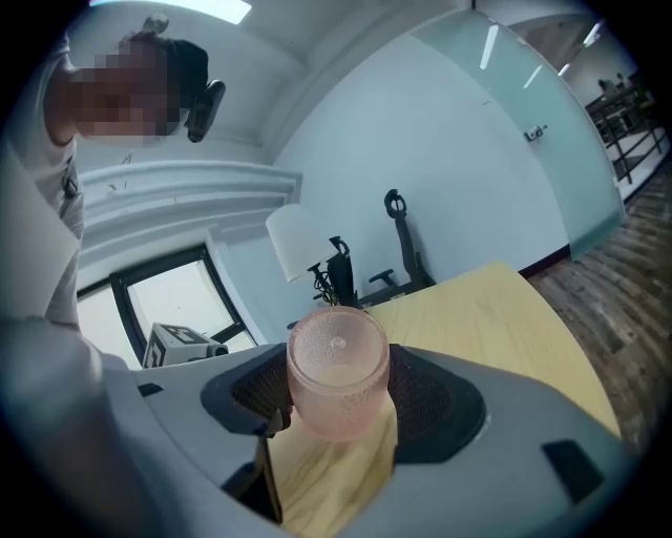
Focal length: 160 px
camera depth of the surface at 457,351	17 centimeters
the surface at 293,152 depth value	160 centimeters
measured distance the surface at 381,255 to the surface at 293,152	157 centimeters
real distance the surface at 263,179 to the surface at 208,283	116 centimeters
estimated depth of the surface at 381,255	147 centimeters
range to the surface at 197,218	114 centimeters
